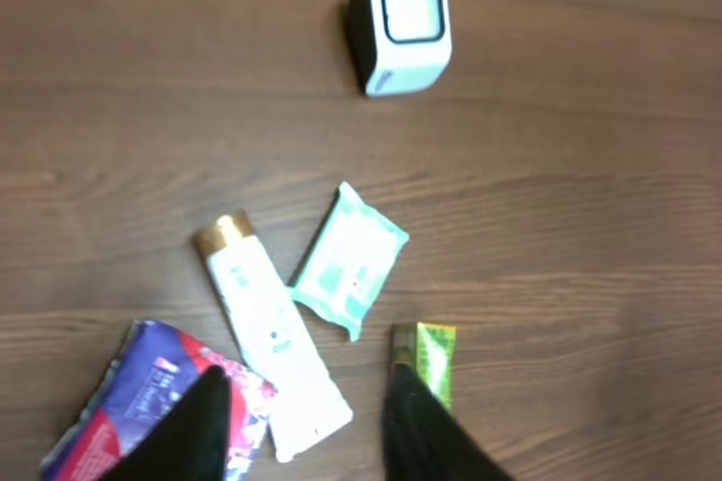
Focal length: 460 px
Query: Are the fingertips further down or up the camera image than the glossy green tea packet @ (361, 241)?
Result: down
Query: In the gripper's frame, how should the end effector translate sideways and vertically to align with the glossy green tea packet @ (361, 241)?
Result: right: 6.1cm, down: 13.6cm
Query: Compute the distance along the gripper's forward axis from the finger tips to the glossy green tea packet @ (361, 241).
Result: 32.5cm
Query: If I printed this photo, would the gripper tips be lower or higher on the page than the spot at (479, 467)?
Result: higher
